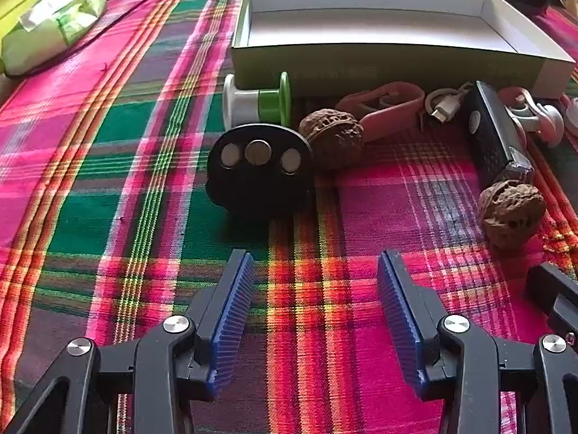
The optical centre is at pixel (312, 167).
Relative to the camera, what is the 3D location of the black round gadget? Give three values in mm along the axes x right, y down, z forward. (-21, -2, 137)
